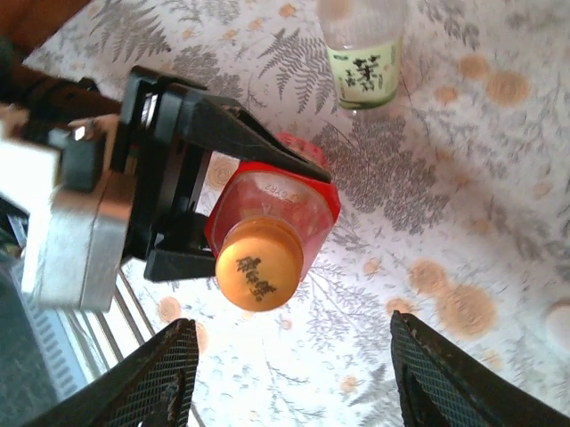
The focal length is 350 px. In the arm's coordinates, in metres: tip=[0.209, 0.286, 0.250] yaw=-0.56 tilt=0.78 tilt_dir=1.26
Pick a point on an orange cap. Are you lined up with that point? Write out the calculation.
Orange cap: at (258, 264)
Going straight down, the gripper lands at: (353, 321)
Offset right in the image ≈ -0.014 m
Offset up in the image ≈ 0.021 m
Image right, in the arm's axes = (cos(yaw), sin(yaw)) = (cos(-0.56), sin(-0.56)) = (0.847, -0.531)
Image up, in the arm's axes = (-sin(yaw), cos(yaw)) = (0.531, 0.847)
Move = offset right * image right + offset up * image up = -0.014 * (0.847, -0.531) + 0.021 * (0.531, 0.847) = (-0.001, 0.025) m
Goal = tip + move = (0.209, 0.286) + (-0.001, 0.025) = (0.208, 0.311) m
Distance to move = sqrt((-0.001)^2 + 0.025^2) = 0.025 m
Lined up (within 0.02 m)? 0.025 >= 0.02, so no
